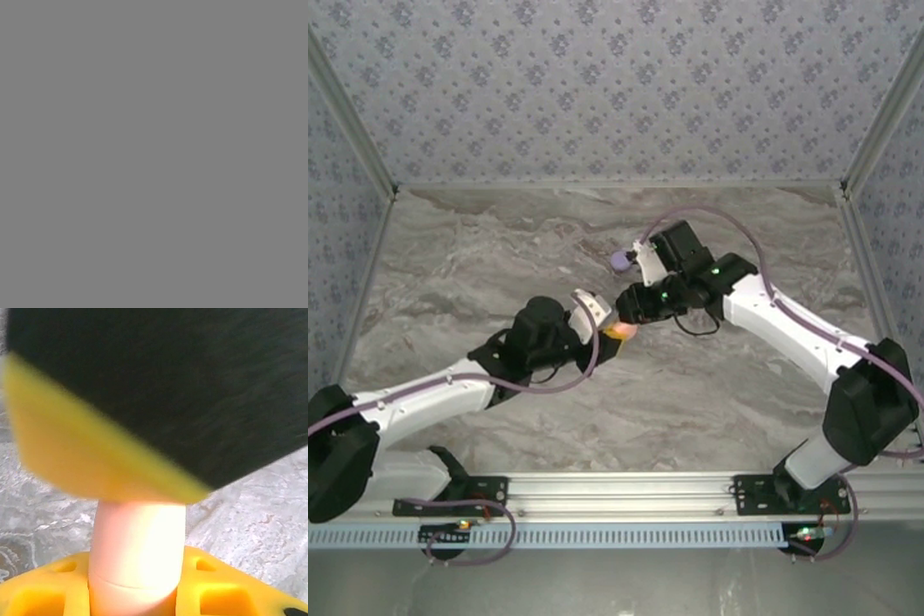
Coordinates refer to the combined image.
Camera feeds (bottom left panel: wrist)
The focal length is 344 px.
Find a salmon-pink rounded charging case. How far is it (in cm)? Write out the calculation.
Pixel: (135, 583)
Edges: (88, 575), (179, 579)
Span in pixels = sqrt((179 - 88)^2 + (579 - 575)^2) = 91 px
Real span ≈ 1.9 cm
Depth = focal length * real span / span in pixels = 344 * 1.9 / 91 = 7.2 cm
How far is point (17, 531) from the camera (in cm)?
24.7
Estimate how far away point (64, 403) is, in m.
0.044
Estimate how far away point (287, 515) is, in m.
0.284
